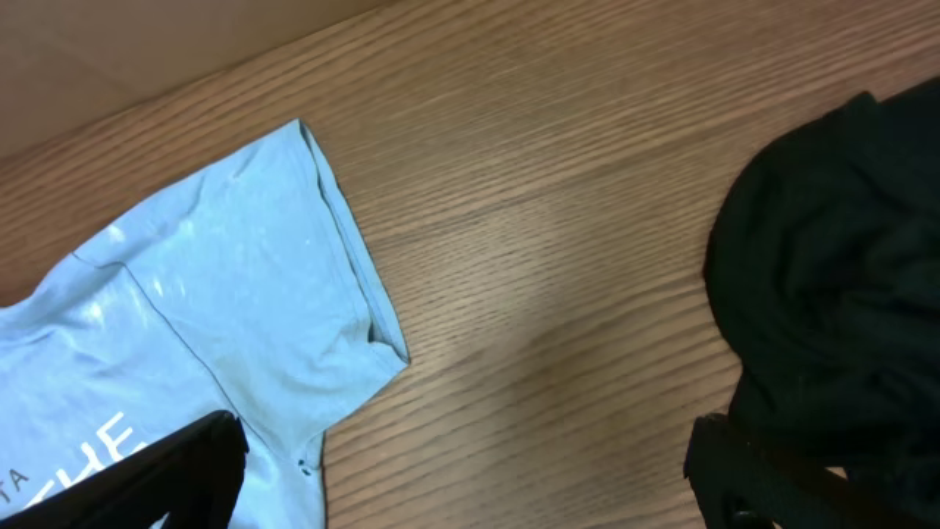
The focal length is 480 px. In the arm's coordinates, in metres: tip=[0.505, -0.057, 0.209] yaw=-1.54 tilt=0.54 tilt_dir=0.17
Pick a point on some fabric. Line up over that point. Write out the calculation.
Fabric: pixel (213, 309)
Spot straight below the gripper: (494, 351)
Offset right in the image ~ -0.194 m
Offset up in the image ~ 0.025 m
Image right, in the arm's axes = (cos(yaw), sin(yaw)) = (cos(-1.54), sin(-1.54)) = (0.031, -1.000)
Image up, in the arm's axes = (-sin(yaw), cos(yaw)) = (1.000, 0.031)
Move = offset right * image right + offset up * image up = -0.194 * (0.031, -1.000) + 0.025 * (1.000, 0.031) = (0.019, 0.195) m
Goal = tip + move = (0.505, -0.057) + (0.019, 0.195) = (0.524, 0.138) m
Length of the move = sqrt(0.019**2 + 0.195**2) = 0.196 m
Lined up before the move (within 0.02 m)? 0.196 >= 0.02, so no
